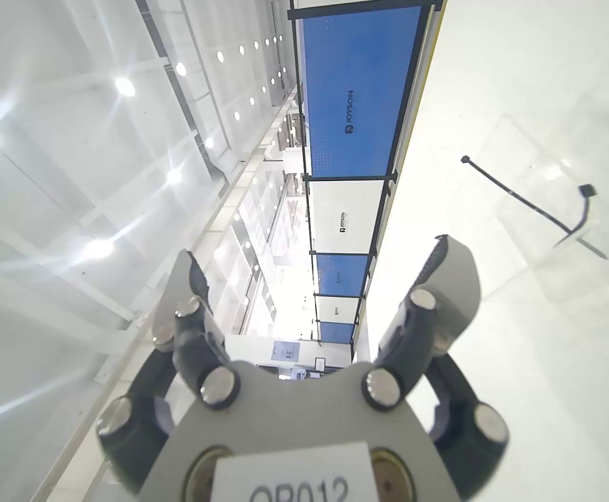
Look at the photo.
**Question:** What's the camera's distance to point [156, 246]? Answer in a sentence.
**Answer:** Point [156, 246] has a depth from the camera of 3187 millimetres.

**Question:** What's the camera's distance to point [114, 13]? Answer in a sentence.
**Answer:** Point [114, 13] has a depth from the camera of 2511 millimetres.

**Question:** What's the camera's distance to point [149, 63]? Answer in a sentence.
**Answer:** Point [149, 63] has a depth from the camera of 2951 millimetres.

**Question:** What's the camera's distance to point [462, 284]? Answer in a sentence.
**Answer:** Point [462, 284] has a depth from the camera of 81 millimetres.

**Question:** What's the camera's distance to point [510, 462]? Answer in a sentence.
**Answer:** Point [510, 462] has a depth from the camera of 176 millimetres.

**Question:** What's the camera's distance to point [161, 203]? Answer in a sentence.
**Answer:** Point [161, 203] has a depth from the camera of 3213 millimetres.

